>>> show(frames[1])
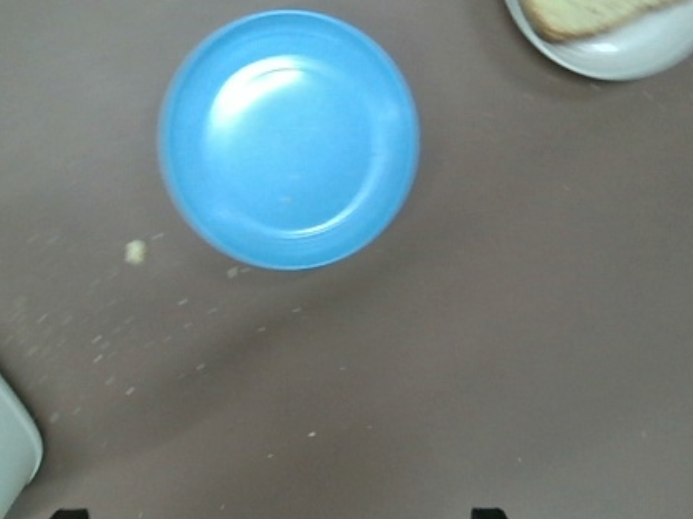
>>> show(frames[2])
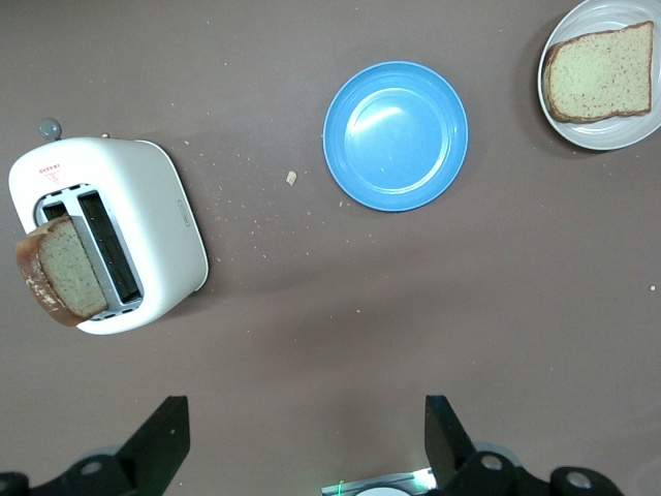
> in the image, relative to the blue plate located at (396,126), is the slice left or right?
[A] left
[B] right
B
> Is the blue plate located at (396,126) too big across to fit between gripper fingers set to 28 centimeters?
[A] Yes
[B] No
B
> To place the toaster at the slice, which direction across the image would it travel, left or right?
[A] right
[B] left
A
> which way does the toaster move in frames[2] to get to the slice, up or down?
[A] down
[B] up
B
